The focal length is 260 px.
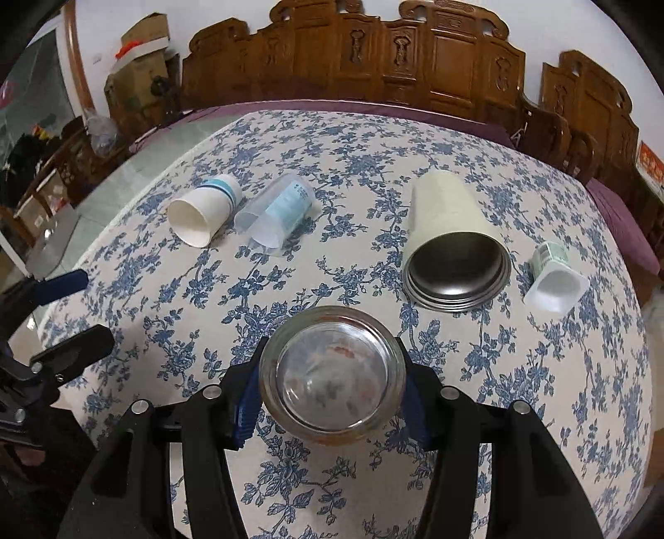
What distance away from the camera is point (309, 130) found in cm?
48.9

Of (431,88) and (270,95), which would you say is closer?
(431,88)

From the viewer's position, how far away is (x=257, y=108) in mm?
1052

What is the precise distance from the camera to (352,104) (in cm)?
93.6

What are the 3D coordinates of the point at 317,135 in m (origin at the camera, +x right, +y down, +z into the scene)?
(-0.027, -0.297, 0.467)

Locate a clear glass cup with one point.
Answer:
(332,375)

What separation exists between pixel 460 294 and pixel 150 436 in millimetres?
241

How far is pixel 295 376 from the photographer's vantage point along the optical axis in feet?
0.273

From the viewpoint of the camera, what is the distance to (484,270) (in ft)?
0.661

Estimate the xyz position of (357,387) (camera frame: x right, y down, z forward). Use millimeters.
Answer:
(9, 36, 79)

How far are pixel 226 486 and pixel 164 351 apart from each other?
0.211m

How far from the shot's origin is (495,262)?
18.4 centimetres

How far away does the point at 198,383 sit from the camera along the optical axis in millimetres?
186

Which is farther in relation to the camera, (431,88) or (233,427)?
(431,88)

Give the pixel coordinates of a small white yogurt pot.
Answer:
(553, 278)

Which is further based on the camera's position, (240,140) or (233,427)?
(240,140)

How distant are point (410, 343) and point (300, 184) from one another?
19.6cm

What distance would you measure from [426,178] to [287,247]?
0.551 feet

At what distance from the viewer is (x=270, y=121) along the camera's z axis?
1.820 ft
